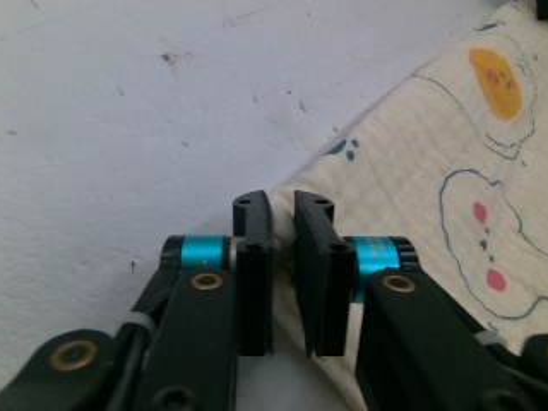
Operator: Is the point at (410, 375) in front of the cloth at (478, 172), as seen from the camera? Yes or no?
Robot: Yes
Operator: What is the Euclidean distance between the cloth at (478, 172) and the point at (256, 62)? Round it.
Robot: ~11 cm
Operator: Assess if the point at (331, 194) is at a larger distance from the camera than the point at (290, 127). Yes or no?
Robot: No
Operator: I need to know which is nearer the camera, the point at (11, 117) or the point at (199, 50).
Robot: The point at (11, 117)
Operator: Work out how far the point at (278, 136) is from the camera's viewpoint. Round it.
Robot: ~15 cm
